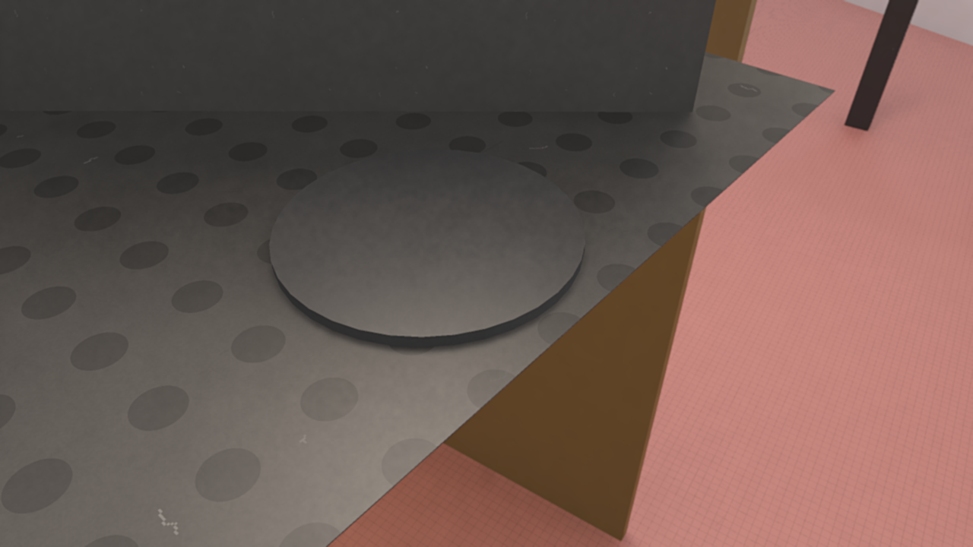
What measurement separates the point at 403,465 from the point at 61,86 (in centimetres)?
23.3

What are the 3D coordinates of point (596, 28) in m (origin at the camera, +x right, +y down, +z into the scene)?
(0.043, -0.096, 0.284)

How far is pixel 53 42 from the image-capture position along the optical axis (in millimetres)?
284

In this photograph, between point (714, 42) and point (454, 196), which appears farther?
point (714, 42)

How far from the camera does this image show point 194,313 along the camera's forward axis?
0.21m

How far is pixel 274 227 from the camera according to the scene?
0.23 m

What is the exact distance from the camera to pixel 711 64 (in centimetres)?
34.5

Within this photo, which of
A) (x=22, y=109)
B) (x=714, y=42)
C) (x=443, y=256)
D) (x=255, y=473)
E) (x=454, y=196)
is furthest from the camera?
(x=714, y=42)

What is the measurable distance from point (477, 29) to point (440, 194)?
0.08 m

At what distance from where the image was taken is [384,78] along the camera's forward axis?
29.6cm

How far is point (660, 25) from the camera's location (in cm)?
28.4

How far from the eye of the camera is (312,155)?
0.28 m

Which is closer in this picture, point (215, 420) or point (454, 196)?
point (215, 420)

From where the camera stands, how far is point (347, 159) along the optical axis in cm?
27.5

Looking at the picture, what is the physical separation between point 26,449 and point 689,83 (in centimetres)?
26.1

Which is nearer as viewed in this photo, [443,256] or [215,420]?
[215,420]

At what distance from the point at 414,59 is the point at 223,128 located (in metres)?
0.08

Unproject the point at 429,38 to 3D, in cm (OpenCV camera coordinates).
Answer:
(-2.3, -9.3, 28.5)

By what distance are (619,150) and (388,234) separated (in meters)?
0.10

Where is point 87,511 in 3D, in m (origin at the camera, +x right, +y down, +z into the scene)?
(-0.087, 0.052, 0.158)

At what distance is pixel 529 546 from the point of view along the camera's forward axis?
1.17m

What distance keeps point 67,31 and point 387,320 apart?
0.625ft

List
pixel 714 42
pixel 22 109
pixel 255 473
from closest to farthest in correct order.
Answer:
1. pixel 255 473
2. pixel 22 109
3. pixel 714 42
